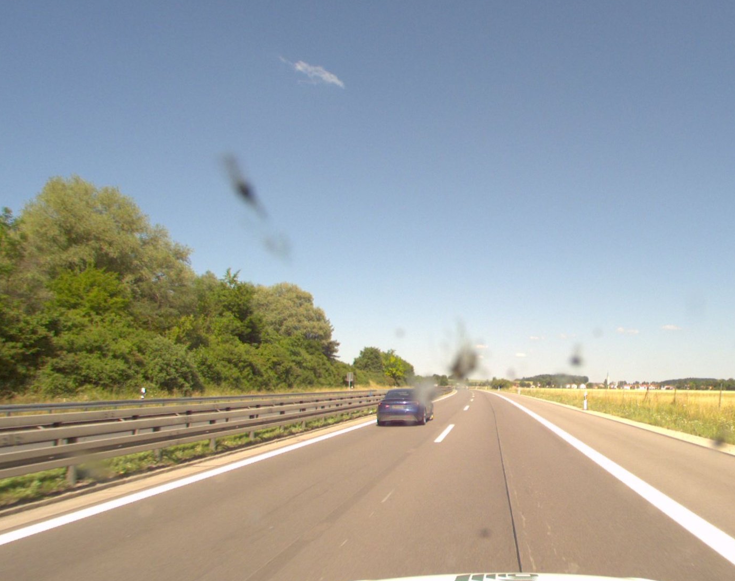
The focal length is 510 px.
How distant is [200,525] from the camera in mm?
5994

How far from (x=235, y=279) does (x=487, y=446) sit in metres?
57.3

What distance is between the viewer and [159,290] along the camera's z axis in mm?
52172

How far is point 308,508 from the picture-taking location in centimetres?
644

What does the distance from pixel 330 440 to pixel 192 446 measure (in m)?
3.87

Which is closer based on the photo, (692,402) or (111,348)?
(692,402)

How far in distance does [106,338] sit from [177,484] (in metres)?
33.5

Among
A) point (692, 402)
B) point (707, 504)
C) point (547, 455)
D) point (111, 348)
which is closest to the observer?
point (707, 504)

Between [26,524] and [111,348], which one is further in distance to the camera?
[111,348]

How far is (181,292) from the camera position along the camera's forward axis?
171 feet

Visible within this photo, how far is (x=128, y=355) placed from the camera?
41.3 meters

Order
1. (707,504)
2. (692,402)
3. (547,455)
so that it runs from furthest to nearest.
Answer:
1. (692,402)
2. (547,455)
3. (707,504)

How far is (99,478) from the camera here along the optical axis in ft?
30.0

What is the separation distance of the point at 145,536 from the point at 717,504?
21.1ft

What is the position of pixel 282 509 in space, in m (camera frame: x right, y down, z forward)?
(-1.02, 2.69, 6.45)

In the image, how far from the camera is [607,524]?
473 cm

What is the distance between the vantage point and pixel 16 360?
33181 millimetres

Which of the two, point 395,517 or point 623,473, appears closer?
point 395,517

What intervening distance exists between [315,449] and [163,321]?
135 feet

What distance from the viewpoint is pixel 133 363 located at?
41465mm

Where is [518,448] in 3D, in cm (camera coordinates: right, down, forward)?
(350, 358, 1113)

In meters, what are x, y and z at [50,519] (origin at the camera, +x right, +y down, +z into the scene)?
(-3.65, 2.73, 6.78)

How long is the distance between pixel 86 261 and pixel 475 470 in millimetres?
45886
